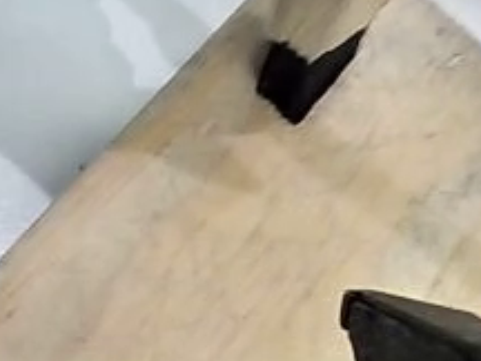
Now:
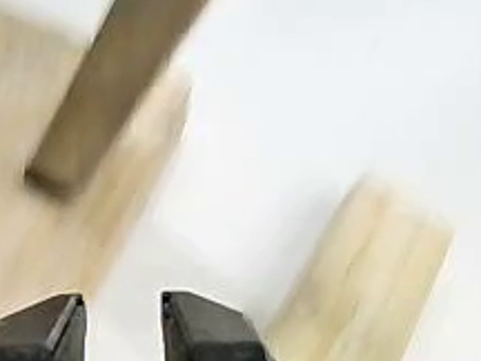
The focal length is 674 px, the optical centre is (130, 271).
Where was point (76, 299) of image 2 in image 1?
moved
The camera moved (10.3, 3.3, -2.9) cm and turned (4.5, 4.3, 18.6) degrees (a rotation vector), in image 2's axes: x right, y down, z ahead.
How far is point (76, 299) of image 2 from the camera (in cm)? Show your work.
Same point in image 1: it moved, so can't triangulate
Depth ≈ 9.5 cm
